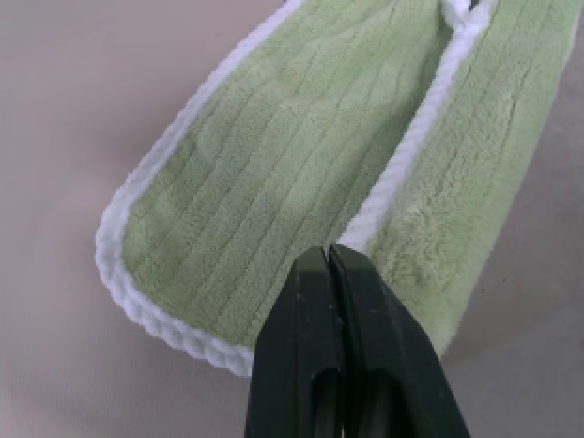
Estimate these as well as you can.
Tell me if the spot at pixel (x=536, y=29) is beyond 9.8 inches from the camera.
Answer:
nope
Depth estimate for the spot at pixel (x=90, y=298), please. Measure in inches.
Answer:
about 4.7 inches
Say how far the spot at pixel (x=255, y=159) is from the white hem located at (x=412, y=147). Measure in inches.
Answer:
about 2.2 inches
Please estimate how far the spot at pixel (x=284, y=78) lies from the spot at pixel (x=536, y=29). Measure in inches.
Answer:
about 4.1 inches
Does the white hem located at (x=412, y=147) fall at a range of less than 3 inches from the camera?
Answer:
nope
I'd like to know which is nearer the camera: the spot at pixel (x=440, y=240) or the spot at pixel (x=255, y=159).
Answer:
the spot at pixel (x=440, y=240)
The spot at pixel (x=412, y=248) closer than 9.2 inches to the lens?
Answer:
yep
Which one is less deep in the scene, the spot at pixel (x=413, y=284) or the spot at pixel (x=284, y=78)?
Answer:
the spot at pixel (x=413, y=284)
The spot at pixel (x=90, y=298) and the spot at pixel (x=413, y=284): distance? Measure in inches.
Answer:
about 4.1 inches
